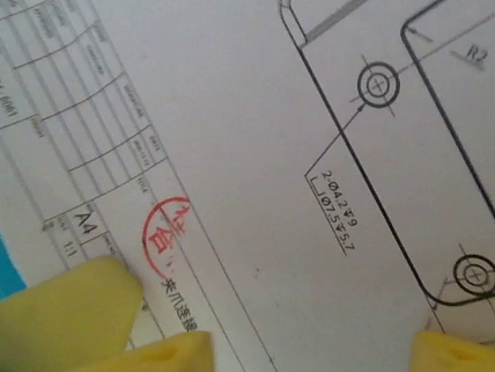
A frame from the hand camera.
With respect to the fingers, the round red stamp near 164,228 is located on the left.
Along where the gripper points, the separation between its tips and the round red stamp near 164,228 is four centimetres.
